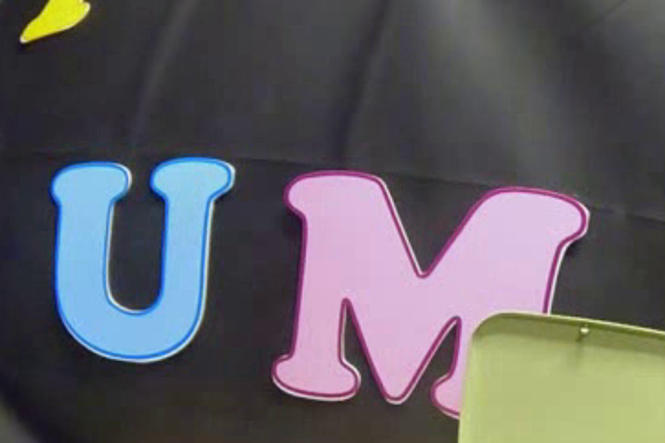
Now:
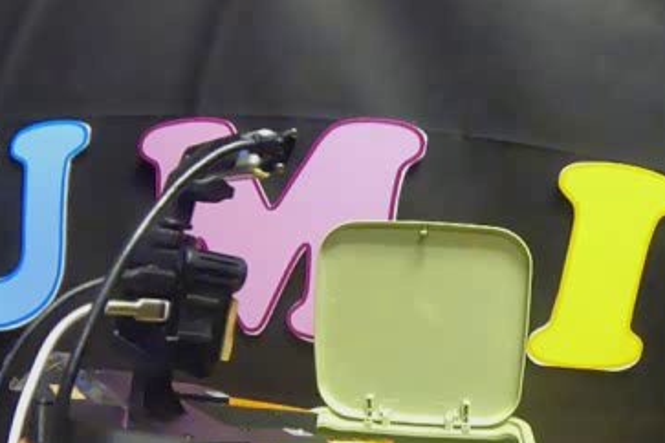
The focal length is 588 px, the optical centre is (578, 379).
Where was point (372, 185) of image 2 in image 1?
[530, 262]
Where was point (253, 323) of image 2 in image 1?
[396, 391]
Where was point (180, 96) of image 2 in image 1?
[328, 145]
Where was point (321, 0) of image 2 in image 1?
[475, 55]
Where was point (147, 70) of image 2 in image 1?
[293, 114]
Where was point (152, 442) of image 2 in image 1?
moved
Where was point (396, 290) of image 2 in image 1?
[551, 388]
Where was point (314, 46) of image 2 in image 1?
[468, 102]
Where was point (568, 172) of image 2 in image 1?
out of view
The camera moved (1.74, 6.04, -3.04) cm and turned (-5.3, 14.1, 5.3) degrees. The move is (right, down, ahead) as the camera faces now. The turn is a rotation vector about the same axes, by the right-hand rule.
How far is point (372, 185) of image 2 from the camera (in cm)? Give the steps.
Match in image 1: (530, 262)
Lens distortion: too large to triangulate
Estimated depth ≈ 61.0 cm
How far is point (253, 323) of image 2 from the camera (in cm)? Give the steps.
Match in image 1: (396, 391)
Lens distortion: too large to triangulate
Estimated depth ≈ 62.6 cm
